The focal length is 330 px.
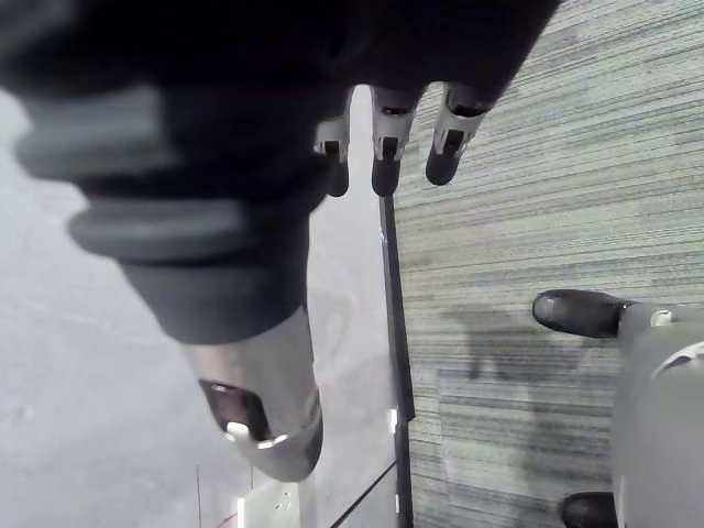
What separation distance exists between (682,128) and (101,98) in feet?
2.350

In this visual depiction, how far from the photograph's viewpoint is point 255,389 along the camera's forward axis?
67 millimetres

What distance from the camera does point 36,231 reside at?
21.3 centimetres

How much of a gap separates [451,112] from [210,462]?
12.98 inches

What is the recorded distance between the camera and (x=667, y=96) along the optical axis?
492mm

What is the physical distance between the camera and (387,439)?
1.990 ft

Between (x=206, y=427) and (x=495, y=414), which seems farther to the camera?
(x=495, y=414)

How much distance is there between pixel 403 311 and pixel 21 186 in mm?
600

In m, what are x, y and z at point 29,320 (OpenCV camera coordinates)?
(-0.194, 0.028, 0.205)

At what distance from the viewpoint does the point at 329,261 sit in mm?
506

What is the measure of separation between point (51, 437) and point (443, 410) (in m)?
0.587

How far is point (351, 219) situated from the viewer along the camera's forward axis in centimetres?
58.1

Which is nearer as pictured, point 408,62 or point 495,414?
point 408,62

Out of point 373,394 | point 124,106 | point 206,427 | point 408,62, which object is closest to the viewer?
point 124,106

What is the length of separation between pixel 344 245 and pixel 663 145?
50.3 centimetres

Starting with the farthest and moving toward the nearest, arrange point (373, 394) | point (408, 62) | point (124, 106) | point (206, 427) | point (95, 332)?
point (373, 394) → point (206, 427) → point (95, 332) → point (408, 62) → point (124, 106)

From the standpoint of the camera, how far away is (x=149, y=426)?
0.259m

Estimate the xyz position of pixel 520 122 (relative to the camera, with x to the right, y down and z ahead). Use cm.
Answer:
(32.3, -27.7, 60.2)

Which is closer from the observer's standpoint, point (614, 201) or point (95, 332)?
point (95, 332)

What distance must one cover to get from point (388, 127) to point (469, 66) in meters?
0.077

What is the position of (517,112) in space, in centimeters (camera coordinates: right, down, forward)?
(31.9, -29.7, 60.7)

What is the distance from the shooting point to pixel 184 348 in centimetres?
6.2

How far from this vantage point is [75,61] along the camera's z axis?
38 mm
